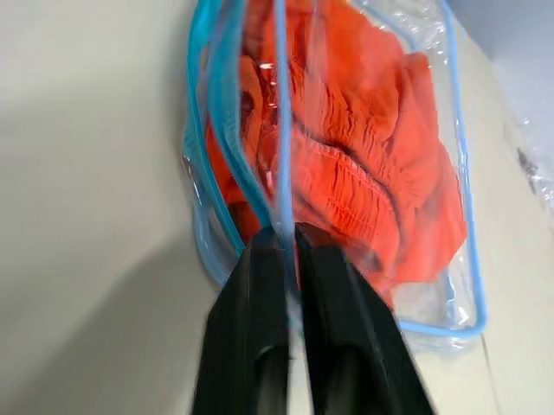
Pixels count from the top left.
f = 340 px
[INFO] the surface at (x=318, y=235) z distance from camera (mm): 86
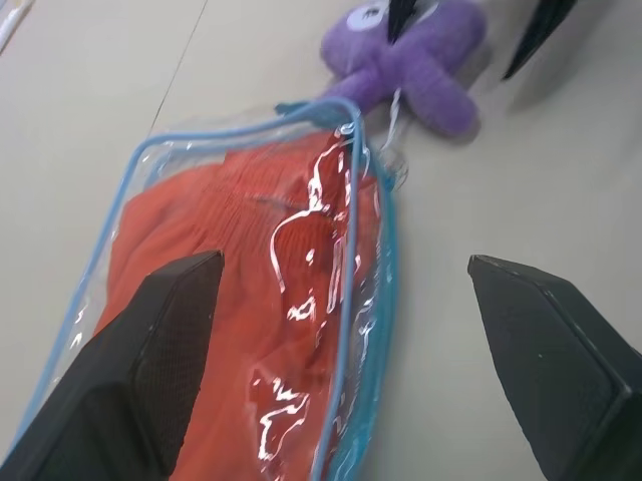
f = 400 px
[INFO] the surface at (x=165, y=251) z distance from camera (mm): 237
